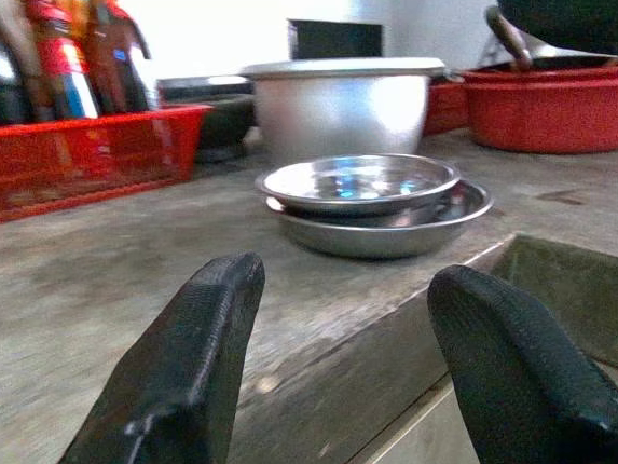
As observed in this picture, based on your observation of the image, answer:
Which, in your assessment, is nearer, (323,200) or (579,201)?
(323,200)

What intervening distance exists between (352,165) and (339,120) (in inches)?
3.81

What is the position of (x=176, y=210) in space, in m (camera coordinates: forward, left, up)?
(0.411, 0.127, 0.019)

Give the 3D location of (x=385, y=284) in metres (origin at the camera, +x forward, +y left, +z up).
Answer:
(0.254, -0.045, -0.031)

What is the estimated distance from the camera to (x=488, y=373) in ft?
0.245

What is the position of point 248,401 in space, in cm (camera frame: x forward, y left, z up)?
(17.2, 2.4, -6.8)

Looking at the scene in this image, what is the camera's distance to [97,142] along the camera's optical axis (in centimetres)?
43.0

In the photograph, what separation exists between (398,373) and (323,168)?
0.193 m

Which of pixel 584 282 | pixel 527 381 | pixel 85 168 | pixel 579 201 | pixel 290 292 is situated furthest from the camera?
pixel 85 168

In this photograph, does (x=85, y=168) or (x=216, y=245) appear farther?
(x=85, y=168)

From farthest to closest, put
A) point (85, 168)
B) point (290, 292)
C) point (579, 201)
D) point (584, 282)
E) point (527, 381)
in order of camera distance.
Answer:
point (85, 168), point (579, 201), point (584, 282), point (290, 292), point (527, 381)

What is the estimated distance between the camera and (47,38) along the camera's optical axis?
419 millimetres

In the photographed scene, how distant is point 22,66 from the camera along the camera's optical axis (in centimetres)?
42.6

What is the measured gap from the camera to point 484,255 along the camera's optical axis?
290 millimetres

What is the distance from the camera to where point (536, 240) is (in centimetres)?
30.7

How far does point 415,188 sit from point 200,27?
1.816 feet

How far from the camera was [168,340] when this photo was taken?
65 mm

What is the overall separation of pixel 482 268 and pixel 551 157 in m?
0.362

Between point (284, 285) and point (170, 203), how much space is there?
0.228 m

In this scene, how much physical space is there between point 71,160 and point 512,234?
405 millimetres

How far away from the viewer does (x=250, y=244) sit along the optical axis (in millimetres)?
322

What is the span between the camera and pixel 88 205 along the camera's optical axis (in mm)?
444

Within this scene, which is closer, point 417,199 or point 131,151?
point 417,199
